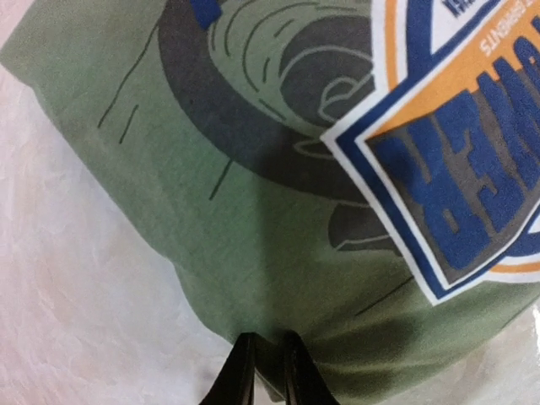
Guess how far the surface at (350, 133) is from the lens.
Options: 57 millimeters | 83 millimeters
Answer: 83 millimeters
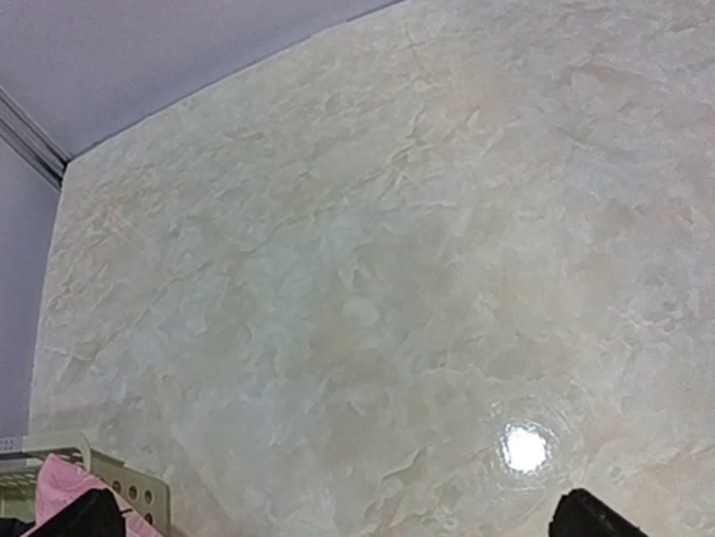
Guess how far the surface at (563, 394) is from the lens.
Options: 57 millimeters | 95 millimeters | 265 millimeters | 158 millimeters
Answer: 265 millimeters
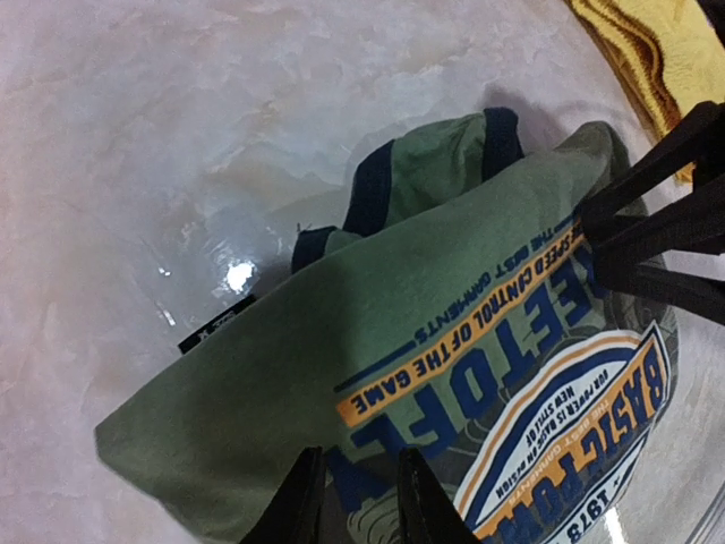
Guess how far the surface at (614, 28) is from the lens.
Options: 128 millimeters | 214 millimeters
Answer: 214 millimeters
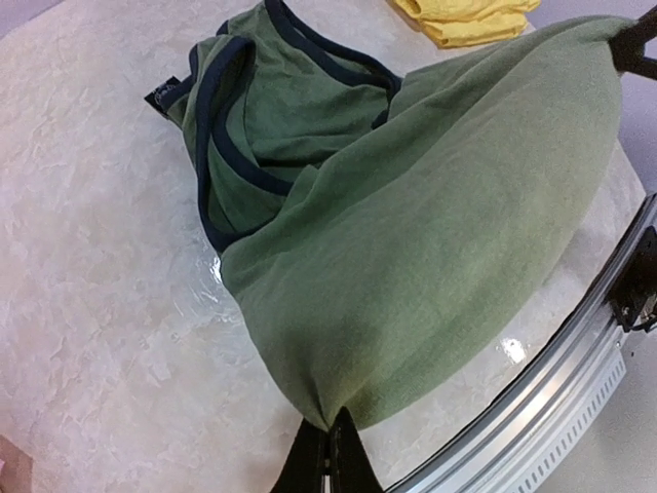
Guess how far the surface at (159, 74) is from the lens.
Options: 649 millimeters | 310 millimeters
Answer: 310 millimeters
